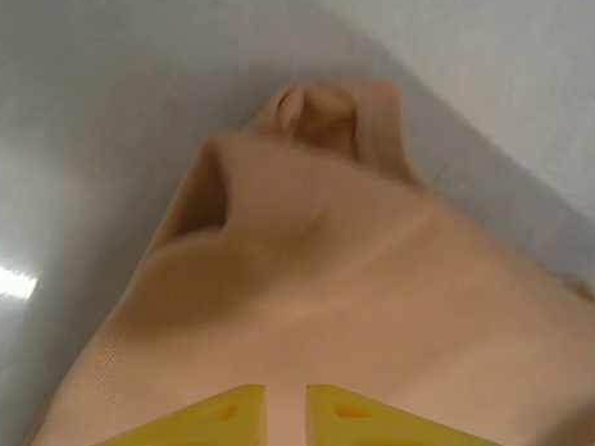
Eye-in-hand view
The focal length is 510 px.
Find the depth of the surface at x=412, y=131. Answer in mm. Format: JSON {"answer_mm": 140}
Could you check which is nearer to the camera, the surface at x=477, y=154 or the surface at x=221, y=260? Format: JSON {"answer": "surface at x=221, y=260"}
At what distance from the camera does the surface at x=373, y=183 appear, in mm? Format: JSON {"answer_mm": 99}
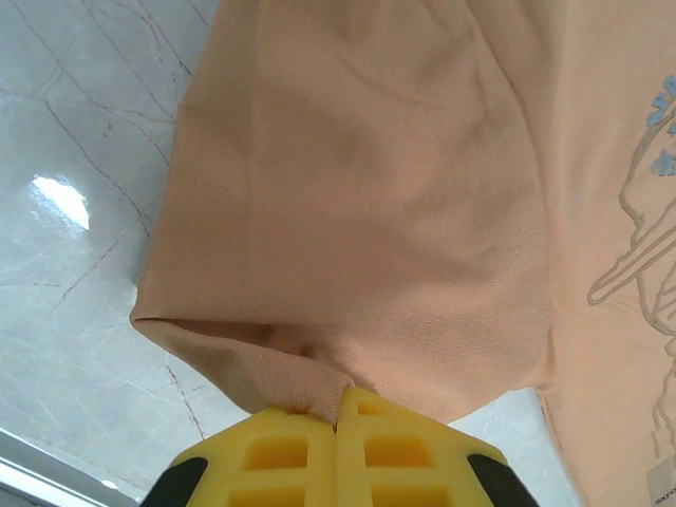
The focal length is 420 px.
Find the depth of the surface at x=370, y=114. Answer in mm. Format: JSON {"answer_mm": 103}
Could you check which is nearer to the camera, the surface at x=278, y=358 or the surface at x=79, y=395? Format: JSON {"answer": "surface at x=278, y=358"}
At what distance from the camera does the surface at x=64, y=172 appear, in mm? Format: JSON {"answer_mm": 87}
